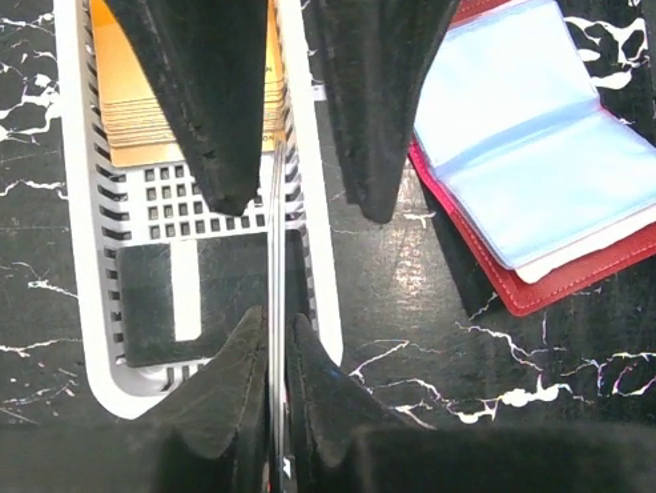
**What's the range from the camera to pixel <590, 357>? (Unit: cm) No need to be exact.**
Somewhere near 30cm.

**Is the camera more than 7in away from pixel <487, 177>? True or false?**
true

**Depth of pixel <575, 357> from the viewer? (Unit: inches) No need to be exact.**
About 12in.

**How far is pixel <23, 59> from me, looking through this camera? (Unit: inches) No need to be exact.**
It's 11in away.

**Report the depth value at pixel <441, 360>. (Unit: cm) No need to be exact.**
Its depth is about 29cm.

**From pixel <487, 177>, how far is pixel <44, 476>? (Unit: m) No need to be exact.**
Around 0.27m.

